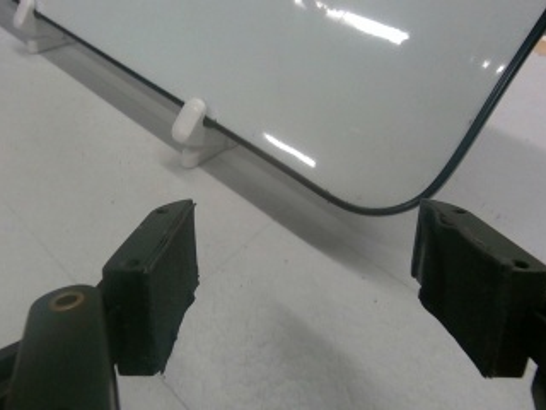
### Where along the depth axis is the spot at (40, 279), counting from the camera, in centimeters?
14.7 cm

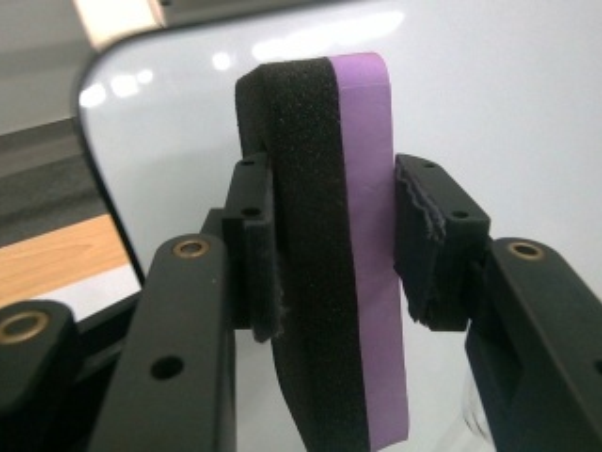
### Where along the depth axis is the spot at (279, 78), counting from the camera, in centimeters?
9.9 cm

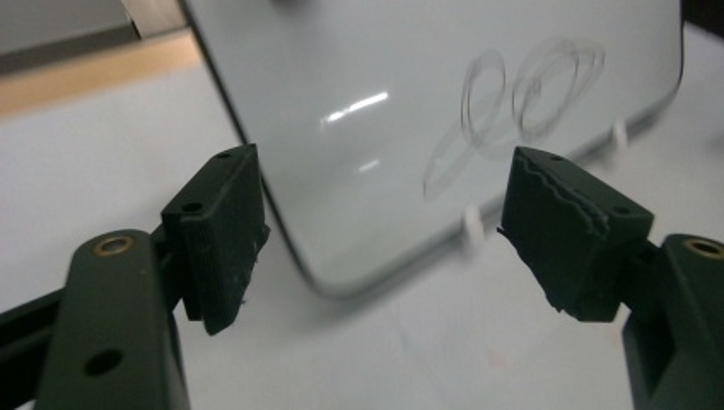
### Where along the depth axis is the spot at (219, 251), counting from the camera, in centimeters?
7.7 cm

